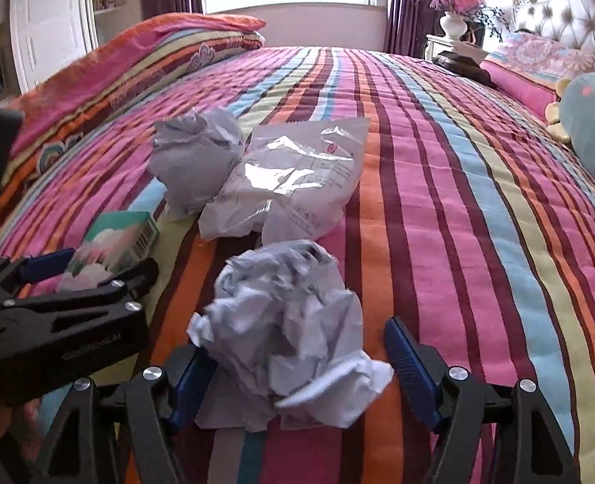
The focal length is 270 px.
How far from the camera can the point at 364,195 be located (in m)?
0.172

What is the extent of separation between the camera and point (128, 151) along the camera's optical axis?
0.271 m

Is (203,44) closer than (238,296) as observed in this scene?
No

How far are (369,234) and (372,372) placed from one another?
83mm

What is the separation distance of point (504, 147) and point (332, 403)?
359 mm

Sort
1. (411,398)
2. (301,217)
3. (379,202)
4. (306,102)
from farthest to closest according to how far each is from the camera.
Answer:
(306,102), (379,202), (301,217), (411,398)

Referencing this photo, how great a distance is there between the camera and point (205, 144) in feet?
0.476

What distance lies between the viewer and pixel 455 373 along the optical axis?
66 mm

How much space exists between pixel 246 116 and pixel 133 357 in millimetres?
290

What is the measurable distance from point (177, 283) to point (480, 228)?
193 mm

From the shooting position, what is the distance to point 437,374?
0.071 metres

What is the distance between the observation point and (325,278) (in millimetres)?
100

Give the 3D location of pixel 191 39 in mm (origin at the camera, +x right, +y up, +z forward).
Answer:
(-300, 569, 548)

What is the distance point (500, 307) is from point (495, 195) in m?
0.114

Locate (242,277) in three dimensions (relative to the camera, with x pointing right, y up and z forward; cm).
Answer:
(-2.0, -1.3, 9.6)

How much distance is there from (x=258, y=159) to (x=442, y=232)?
11.9cm

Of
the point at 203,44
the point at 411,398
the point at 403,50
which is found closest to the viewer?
the point at 411,398

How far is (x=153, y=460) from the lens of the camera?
0.124 feet

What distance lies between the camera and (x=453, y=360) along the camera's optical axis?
0.097 metres

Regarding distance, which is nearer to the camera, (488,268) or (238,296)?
(238,296)

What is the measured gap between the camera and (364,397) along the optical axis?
79mm

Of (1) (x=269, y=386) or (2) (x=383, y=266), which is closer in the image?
(1) (x=269, y=386)

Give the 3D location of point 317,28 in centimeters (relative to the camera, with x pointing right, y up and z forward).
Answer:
(14.5, 181.9, 173.9)
